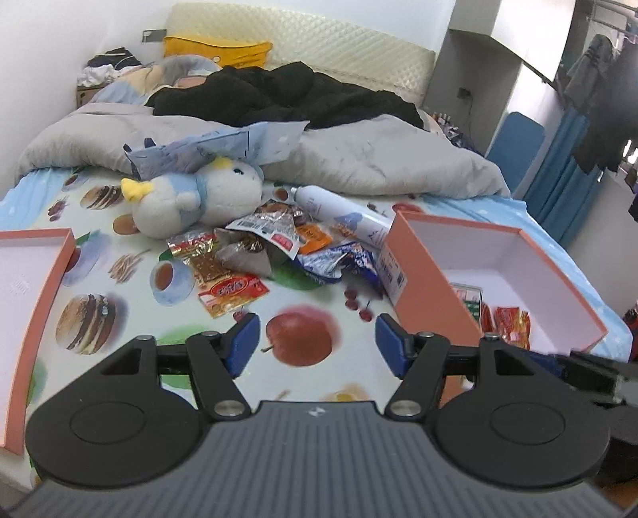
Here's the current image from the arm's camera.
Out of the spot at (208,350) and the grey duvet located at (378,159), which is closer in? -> That's the spot at (208,350).
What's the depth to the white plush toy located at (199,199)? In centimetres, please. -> Looks like 41.9 centimetres.
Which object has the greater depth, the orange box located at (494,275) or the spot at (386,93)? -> That would be the spot at (386,93).
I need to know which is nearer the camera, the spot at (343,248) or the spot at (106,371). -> The spot at (106,371), by the look of it.
